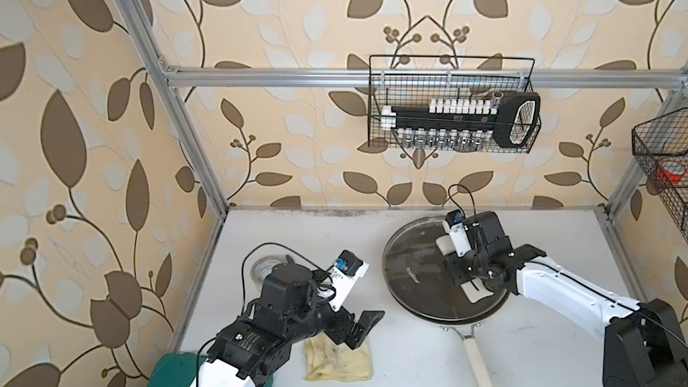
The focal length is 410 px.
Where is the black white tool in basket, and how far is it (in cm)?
(446, 121), 84.7 cm
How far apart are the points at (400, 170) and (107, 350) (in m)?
0.798
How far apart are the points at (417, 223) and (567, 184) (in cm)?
48.4
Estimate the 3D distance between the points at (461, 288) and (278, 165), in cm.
61.7
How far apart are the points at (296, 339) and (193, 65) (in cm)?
71.9
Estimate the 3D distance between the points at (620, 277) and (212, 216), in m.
1.174
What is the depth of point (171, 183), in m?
1.015
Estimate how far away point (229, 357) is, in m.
0.513
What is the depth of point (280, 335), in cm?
55.5
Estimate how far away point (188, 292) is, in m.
1.097
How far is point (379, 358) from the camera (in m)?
0.937
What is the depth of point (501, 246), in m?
0.728
